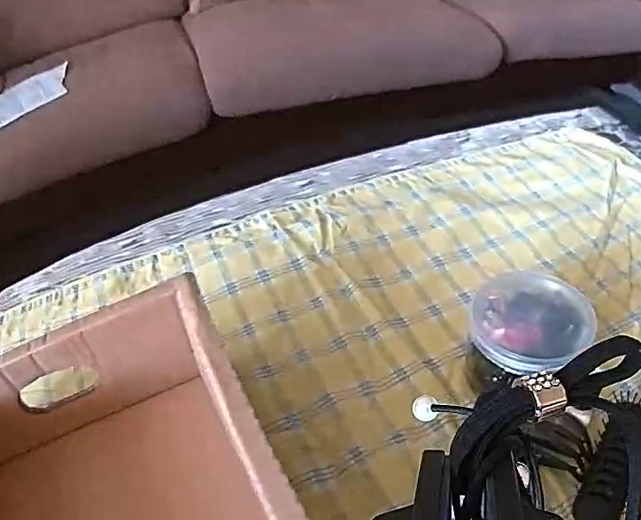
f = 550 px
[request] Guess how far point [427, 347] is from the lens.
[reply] 15.3 inches
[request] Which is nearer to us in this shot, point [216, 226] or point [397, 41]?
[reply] point [216, 226]
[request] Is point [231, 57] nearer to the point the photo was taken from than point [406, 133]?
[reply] yes
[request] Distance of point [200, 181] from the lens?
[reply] 41.6 inches
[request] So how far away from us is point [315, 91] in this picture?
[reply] 40.0 inches
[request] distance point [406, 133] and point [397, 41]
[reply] 8.3 inches
